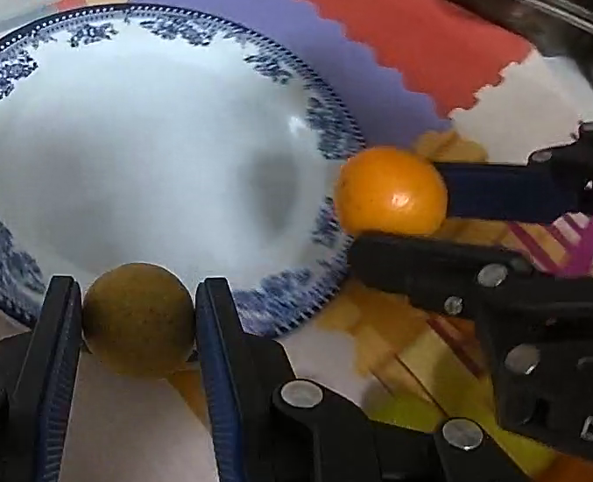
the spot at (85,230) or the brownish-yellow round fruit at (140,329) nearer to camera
The brownish-yellow round fruit at (140,329) is closer to the camera.
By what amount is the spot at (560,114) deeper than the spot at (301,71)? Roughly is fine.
Around 10 cm deeper.
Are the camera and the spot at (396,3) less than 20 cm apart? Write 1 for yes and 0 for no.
0
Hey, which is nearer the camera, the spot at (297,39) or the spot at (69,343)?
I'd say the spot at (69,343).
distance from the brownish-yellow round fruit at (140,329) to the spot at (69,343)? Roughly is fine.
That's roughly 2 cm.
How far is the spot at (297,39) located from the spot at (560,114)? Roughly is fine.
Roughly 23 cm.
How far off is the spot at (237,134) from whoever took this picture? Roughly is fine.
Roughly 28 cm from the viewpoint.
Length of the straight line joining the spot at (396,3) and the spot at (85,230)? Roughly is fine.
It's about 32 cm.
